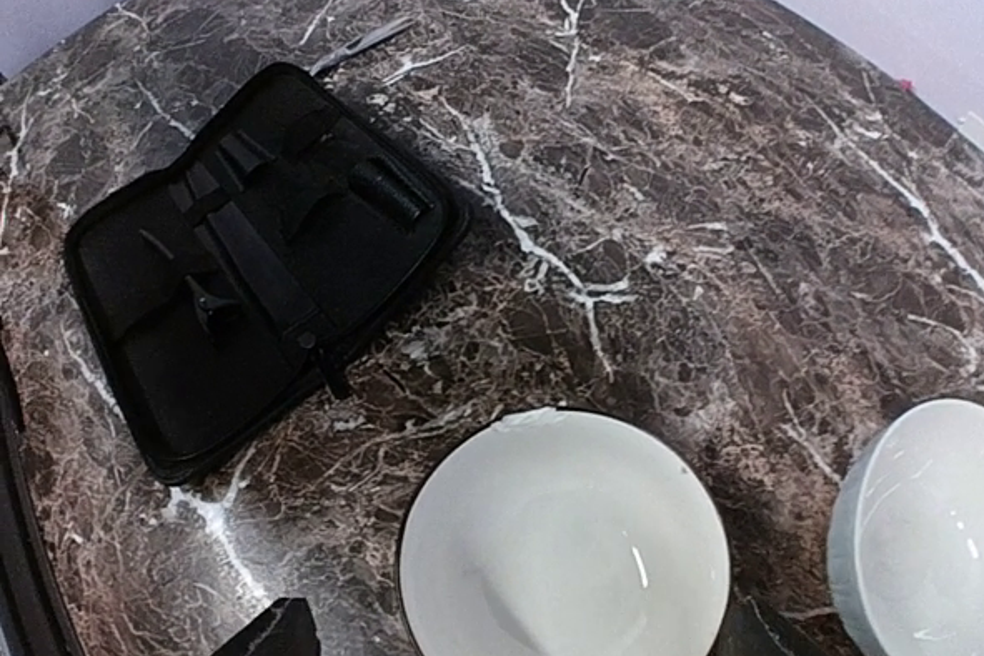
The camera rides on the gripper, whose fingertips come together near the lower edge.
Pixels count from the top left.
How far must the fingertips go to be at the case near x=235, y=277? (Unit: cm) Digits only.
27.1

